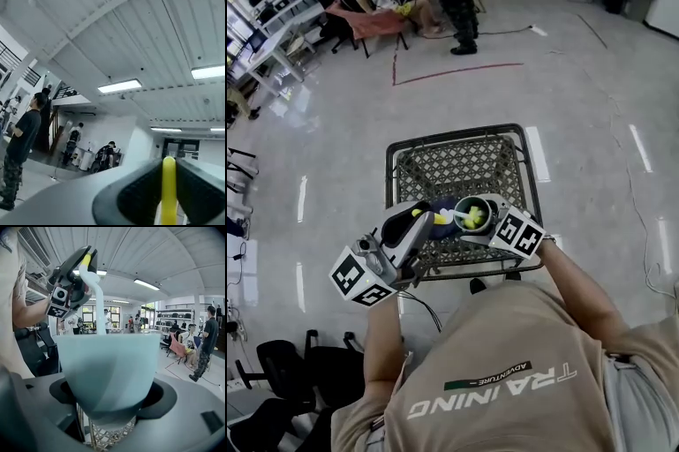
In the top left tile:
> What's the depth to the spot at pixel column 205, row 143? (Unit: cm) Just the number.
435.4
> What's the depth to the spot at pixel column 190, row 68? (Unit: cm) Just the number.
177.5
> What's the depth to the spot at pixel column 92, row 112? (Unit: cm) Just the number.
626.6
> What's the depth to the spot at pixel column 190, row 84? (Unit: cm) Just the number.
211.9
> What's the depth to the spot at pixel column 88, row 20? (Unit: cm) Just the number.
168.7
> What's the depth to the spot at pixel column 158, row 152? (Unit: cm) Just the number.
553.6
